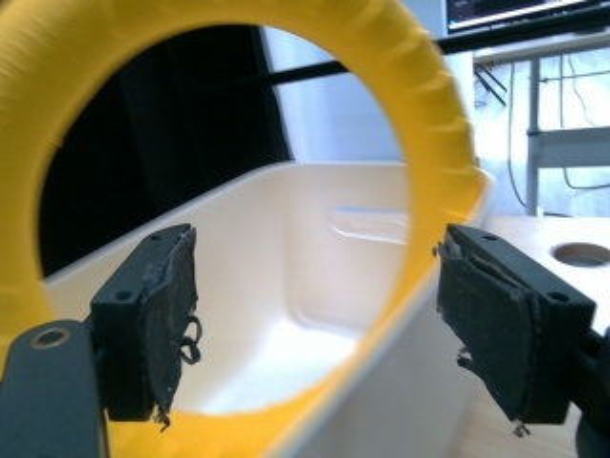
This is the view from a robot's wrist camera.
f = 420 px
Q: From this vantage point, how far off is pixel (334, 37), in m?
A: approximately 0.197 m
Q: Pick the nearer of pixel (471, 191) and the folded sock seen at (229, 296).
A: This photo doesn't show any folded sock.
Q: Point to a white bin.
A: (279, 277)
